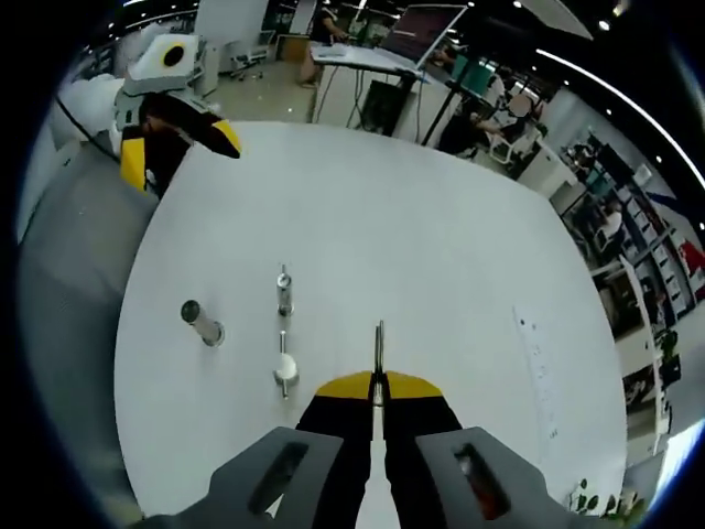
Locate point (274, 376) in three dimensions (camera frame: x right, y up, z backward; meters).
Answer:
(-0.089, -0.102, -0.196)

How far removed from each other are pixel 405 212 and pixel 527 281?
0.927 feet

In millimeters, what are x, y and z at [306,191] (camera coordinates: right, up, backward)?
(-93, 121, -335)

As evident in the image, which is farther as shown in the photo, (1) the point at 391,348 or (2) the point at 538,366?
(2) the point at 538,366

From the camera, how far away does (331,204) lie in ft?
1.095

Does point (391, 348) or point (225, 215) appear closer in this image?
point (391, 348)

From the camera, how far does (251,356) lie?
0.198 m

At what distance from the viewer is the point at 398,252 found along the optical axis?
0.322 metres

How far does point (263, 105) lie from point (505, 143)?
8.700 feet

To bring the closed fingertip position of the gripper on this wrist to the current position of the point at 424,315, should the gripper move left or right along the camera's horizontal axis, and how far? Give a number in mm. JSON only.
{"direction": "right", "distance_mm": 67}

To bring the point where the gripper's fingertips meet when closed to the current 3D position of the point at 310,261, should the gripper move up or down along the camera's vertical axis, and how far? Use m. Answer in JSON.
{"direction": "up", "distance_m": 0.072}

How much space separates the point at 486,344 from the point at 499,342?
1.18 inches

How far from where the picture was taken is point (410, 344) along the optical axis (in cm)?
25.5

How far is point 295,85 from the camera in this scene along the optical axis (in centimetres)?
258.8

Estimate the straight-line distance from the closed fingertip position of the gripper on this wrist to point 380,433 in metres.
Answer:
0.120

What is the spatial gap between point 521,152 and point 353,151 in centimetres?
328.5

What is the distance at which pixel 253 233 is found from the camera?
0.889ft

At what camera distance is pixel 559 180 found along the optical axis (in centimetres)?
222.2

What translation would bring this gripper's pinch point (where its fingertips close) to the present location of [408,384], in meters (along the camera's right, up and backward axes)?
(0.014, 0.010, 0.029)

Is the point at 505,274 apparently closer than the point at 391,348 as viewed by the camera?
No

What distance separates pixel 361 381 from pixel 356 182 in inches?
13.53

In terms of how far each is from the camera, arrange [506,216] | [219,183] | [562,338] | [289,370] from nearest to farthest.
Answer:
[289,370], [219,183], [562,338], [506,216]

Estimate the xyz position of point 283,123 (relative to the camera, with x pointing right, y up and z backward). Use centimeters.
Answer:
(-19.1, 33.2, -43.1)

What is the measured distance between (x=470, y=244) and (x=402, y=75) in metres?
0.432

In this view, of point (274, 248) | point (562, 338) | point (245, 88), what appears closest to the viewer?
point (274, 248)

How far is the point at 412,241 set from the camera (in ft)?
1.119

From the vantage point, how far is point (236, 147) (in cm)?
17.5
